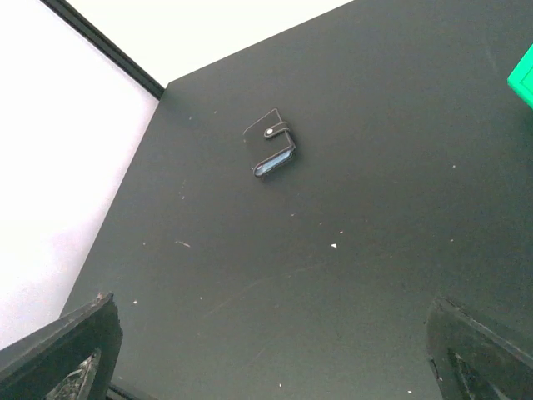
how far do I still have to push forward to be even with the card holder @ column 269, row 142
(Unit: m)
Roughly 0.426 meters.
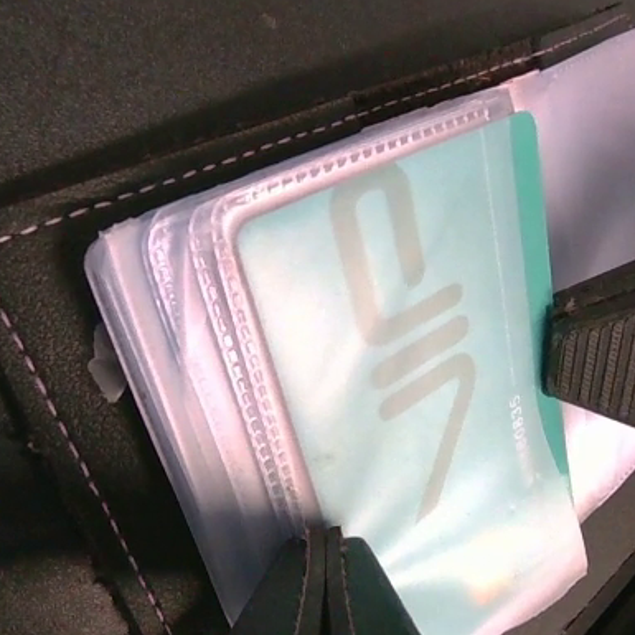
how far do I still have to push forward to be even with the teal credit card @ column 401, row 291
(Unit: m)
Roughly 0.019 meters.
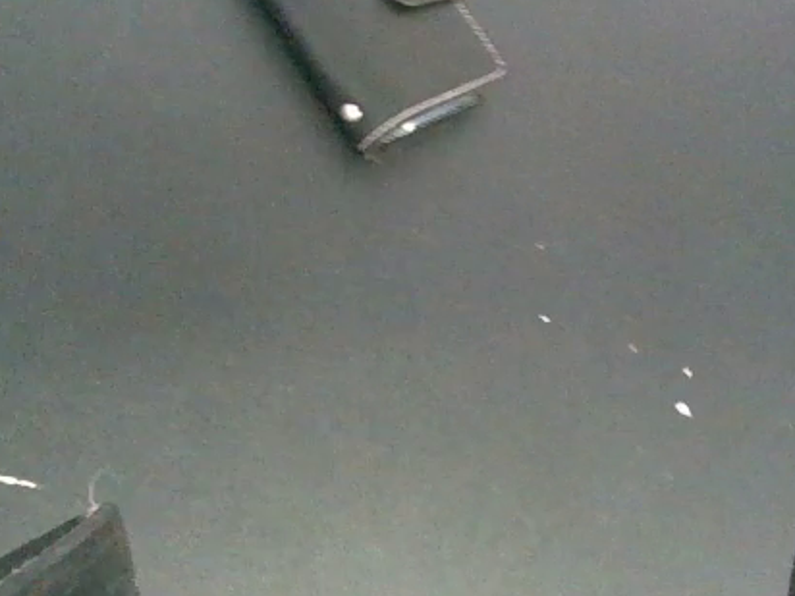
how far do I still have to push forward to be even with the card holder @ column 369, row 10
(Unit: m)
Roughly 0.245 meters.
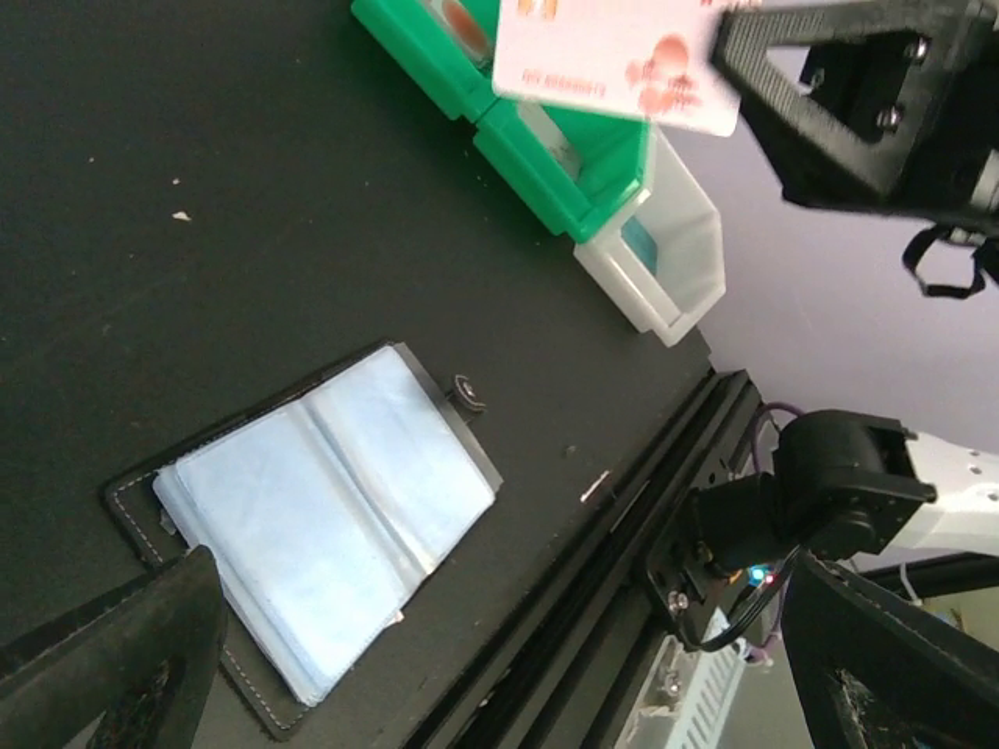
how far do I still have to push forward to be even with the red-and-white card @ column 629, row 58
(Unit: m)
Roughly 0.138 meters.
